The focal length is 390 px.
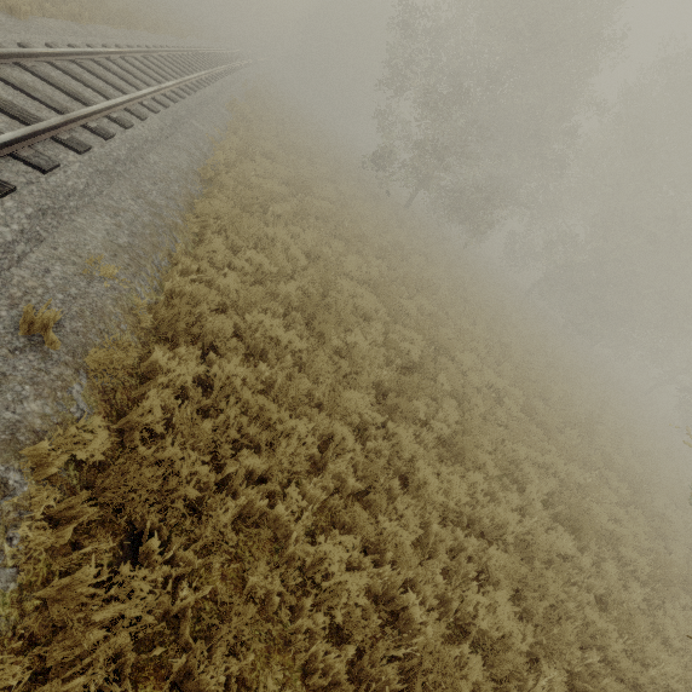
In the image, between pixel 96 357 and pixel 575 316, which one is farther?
pixel 575 316

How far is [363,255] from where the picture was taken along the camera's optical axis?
12.7 meters

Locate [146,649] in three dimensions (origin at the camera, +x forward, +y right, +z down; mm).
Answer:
(2916, -1498, 2281)

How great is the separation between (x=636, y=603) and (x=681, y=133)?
30.3 m

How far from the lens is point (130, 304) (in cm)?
491

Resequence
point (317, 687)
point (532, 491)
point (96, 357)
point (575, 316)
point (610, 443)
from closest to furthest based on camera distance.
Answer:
point (317, 687)
point (96, 357)
point (532, 491)
point (610, 443)
point (575, 316)

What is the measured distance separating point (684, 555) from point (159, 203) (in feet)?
50.5

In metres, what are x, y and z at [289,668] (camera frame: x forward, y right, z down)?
(3.36, -0.49, 2.81)

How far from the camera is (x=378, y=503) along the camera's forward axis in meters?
4.93

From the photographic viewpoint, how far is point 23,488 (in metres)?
2.87

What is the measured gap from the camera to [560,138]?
2411cm

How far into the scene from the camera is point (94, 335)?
4.15 meters

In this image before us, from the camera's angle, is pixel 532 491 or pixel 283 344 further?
pixel 532 491

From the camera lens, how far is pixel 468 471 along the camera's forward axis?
7.18 m

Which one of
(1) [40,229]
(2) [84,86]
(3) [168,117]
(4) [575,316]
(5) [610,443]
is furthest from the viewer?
(4) [575,316]

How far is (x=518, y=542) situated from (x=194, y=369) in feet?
19.9

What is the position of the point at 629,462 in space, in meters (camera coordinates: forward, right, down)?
(13.83, 10.19, 4.19)

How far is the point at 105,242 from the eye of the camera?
531 centimetres

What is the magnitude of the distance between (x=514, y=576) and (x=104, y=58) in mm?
15841

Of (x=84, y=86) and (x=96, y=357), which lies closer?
(x=96, y=357)

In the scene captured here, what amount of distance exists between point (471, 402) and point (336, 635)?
6.43m

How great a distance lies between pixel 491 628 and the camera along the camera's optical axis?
15.0ft
